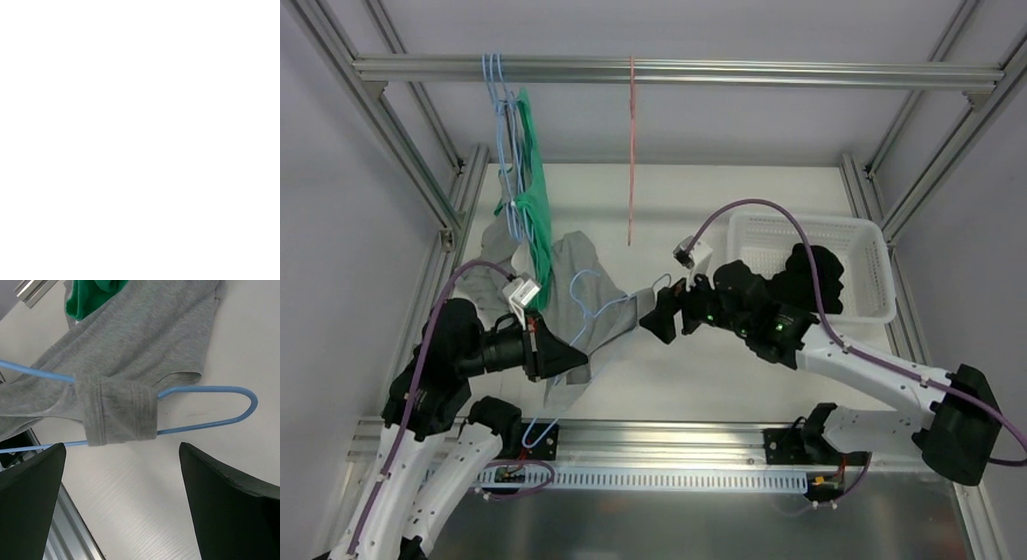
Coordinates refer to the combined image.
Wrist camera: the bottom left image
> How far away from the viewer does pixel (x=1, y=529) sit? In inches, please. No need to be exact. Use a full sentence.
Along the camera's viewing axis, pixel (x=1, y=529) is 3 in out.
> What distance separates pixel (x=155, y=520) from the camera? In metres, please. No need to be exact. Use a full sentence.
Pixel (x=155, y=520) sits 0.31 m from the camera.
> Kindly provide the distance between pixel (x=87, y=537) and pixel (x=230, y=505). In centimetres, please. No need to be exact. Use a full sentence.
From pixel (x=87, y=537) to pixel (x=230, y=505) it is 30 cm.
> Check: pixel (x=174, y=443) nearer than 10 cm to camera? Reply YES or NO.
NO.
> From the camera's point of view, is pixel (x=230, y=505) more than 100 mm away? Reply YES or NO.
NO.
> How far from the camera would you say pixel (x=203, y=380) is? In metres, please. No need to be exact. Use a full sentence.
The distance from the camera to pixel (x=203, y=380) is 0.34 m.
